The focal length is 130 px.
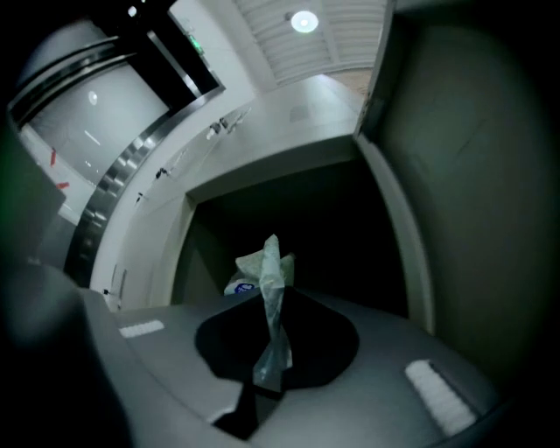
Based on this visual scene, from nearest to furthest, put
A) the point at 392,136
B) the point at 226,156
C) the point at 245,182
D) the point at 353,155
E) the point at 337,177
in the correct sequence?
1. the point at 392,136
2. the point at 353,155
3. the point at 337,177
4. the point at 245,182
5. the point at 226,156

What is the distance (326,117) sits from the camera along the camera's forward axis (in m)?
0.129

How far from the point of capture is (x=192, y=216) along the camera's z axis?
18.3 cm

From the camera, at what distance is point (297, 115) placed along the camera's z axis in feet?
0.520

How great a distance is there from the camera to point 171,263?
0.144 metres

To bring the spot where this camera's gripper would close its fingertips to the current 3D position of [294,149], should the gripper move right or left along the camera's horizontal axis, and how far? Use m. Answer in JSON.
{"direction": "right", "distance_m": 0.021}

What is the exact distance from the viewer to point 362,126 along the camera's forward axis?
0.086m

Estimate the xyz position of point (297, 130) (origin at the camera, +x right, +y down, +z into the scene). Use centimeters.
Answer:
(2.0, -10.8, 13.6)

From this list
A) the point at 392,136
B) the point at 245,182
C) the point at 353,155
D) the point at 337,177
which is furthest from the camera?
the point at 245,182

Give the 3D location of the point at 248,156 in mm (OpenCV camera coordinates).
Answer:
(-39, -82, 150)

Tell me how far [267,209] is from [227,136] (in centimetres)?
18.9

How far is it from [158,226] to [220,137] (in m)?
0.225

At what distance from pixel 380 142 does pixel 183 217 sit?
250 millimetres

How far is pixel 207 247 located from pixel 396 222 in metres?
0.243

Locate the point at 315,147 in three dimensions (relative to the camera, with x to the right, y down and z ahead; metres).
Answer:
(0.034, -0.075, 0.119)

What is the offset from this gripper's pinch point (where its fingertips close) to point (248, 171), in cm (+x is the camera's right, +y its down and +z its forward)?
(-3.2, -11.4, 4.4)

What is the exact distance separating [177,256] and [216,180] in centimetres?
11.9

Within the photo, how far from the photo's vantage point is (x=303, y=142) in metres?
0.121

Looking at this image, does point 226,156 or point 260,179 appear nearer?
point 260,179

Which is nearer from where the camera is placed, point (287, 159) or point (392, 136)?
point (392, 136)

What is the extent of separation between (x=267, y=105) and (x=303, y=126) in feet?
0.668

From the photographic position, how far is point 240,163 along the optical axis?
15.1 cm

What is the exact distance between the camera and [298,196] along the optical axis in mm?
171

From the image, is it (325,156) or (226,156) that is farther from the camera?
(226,156)

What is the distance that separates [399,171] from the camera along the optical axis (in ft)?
0.216

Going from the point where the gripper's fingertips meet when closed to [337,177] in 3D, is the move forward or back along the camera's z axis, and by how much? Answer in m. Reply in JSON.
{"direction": "forward", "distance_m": 0.032}

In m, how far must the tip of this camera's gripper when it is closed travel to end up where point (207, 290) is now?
0.155
